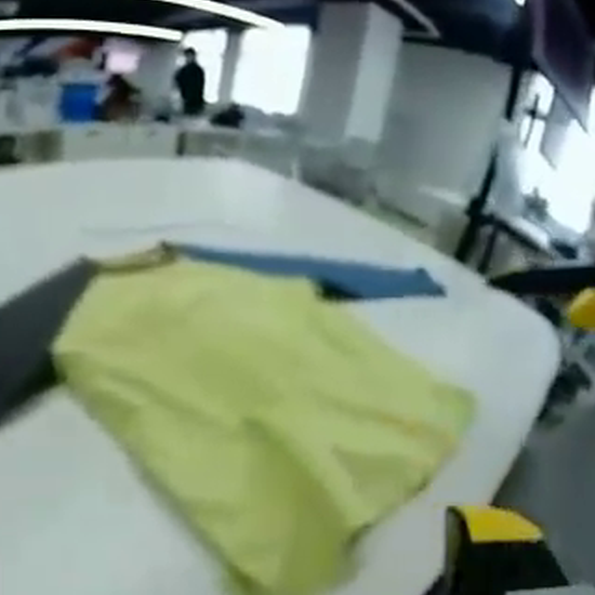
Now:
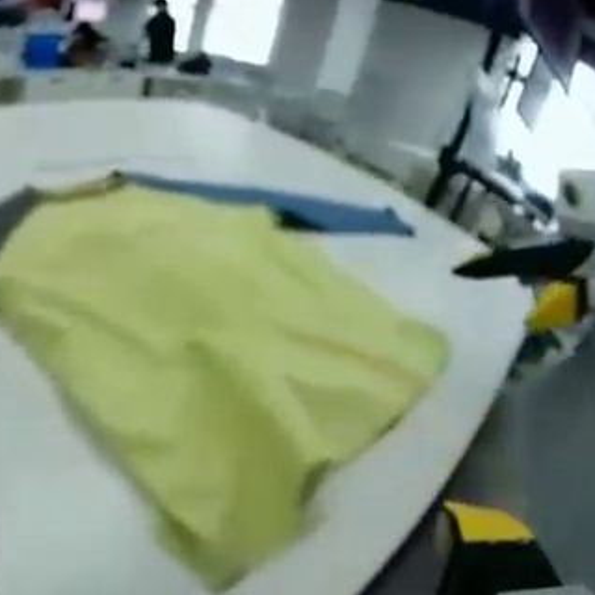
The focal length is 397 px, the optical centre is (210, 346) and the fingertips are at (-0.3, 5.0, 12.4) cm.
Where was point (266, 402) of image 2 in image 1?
[317, 472]
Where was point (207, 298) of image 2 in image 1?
[261, 377]
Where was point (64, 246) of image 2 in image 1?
[121, 319]
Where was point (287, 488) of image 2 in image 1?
[332, 541]
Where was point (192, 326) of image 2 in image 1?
[250, 404]
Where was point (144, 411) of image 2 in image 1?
[212, 482]
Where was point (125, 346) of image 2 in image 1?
[191, 422]
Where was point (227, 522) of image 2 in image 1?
[283, 570]
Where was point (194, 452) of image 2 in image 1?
[257, 516]
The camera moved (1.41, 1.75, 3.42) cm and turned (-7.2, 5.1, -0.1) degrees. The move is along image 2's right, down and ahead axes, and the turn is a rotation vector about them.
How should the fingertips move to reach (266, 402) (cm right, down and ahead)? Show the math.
Same point in image 1: (317, 472)
Lens distortion: too large to triangulate
Estimated depth ~ 19.6 cm
Right of the camera = (x - centre x) * depth / focal length = (266 - 210) * 19.6 / 397 = 2.8 cm
Down from the camera = (y - centre y) * depth / focal length = (402 - 346) * 19.6 / 397 = 2.8 cm
From the fingertips = (right, down, depth) - fingertips = (2.8, 2.8, 19.6) - (-0.3, 5.0, 12.4) = (3.1, -2.2, 7.2) cm
Between the fingers? no
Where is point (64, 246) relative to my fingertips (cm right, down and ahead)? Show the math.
Same point in image 1: (121, 319)
Lens distortion: too large to triangulate
Estimated depth ~ 31.2 cm
Right of the camera ~ -12.3 cm
Down from the camera ~ -8.5 cm
From the fingertips = (right, down, depth) - fingertips = (-12.3, -8.5, 31.2) - (-0.3, 5.0, 12.4) = (-12.0, -13.5, 18.8) cm
Between the fingers? no
